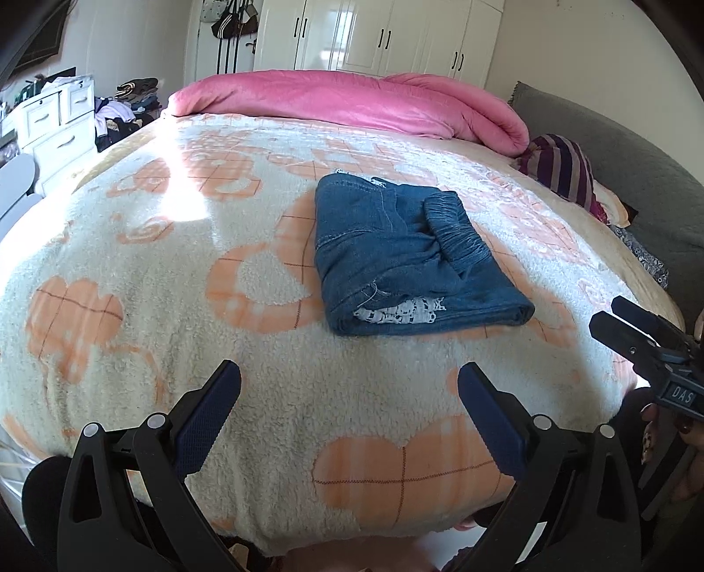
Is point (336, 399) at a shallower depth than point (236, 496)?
no

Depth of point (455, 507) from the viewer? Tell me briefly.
It's about 4.5 in away.

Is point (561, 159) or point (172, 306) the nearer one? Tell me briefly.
Point (172, 306) is nearer the lens.

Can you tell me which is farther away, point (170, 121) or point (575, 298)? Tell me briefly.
The farther one is point (170, 121).

